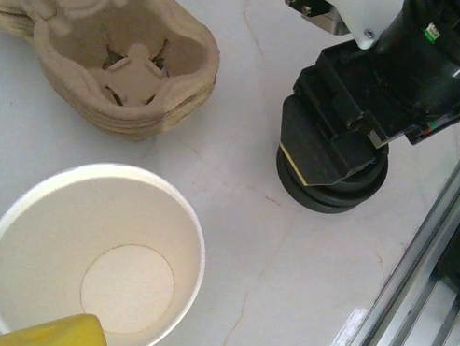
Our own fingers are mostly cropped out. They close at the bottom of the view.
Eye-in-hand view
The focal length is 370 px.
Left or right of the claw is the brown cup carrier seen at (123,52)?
left
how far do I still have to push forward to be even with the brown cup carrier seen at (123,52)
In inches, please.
9.4
